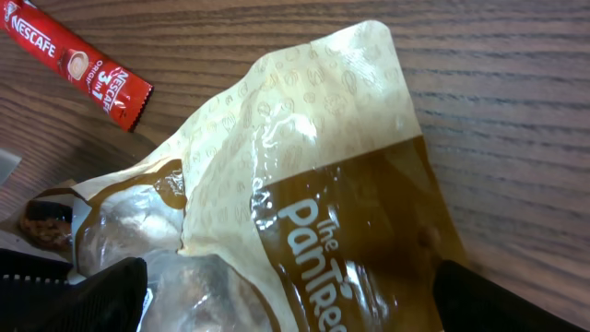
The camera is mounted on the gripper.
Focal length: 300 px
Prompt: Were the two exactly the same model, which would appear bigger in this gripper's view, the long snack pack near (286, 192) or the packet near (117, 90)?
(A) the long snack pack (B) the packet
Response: A

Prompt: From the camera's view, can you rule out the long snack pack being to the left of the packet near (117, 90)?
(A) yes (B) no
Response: A

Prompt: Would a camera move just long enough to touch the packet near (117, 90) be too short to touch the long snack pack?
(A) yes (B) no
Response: B

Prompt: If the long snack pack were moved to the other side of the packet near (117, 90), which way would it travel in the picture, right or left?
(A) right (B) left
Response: B

